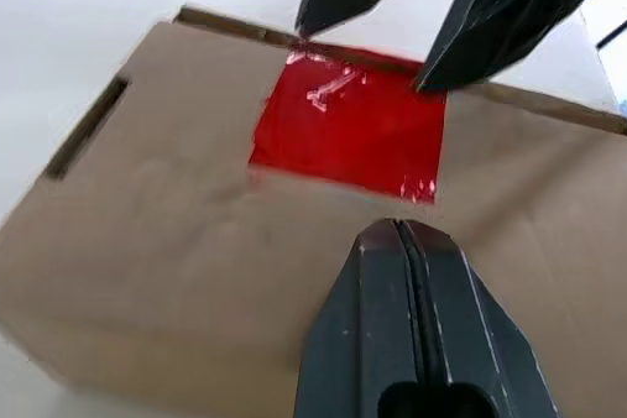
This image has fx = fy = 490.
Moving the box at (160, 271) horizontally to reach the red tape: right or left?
Right

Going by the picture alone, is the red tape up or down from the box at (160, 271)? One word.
Up

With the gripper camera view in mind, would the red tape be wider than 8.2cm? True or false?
False

